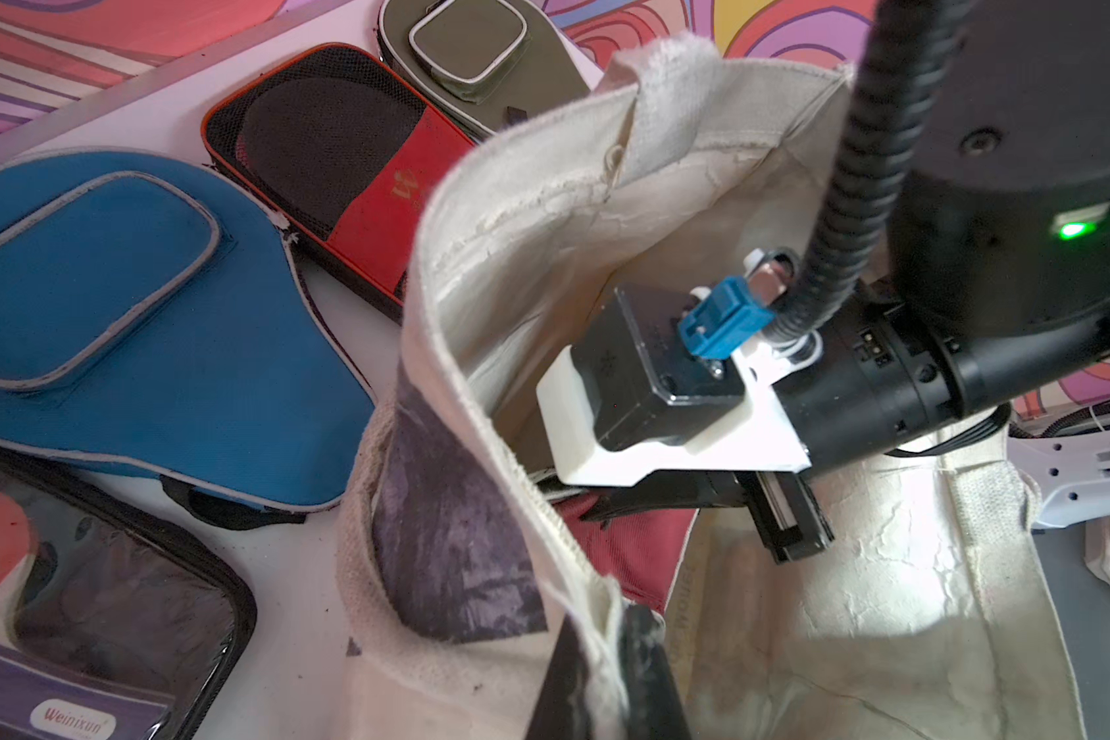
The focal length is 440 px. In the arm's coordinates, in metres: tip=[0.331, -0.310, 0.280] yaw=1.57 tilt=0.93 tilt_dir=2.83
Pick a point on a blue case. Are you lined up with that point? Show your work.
Blue case: pixel (154, 357)
Spot straight below the gripper: (465, 604)
Error right in the image ≈ -0.205 m
Error up in the image ≈ 0.136 m
Image right, in the arm's axes = (cos(yaw), sin(yaw)) = (cos(1.57), sin(1.57)) = (0.001, 1.000)
Image up, in the arm's axes = (-sin(yaw), cos(yaw)) = (-1.000, 0.001)
Move = error right * image right + error up * image up = -0.205 * (0.001, 1.000) + 0.136 * (-1.000, 0.001) = (-0.136, -0.205) m
New position = tip + move = (0.331, -0.310) + (-0.136, -0.205) = (0.195, -0.515) m
Length of the move = sqrt((-0.136)^2 + (-0.205)^2) = 0.246 m
Lined up (within 0.02 m)? 0.246 >= 0.02, so no
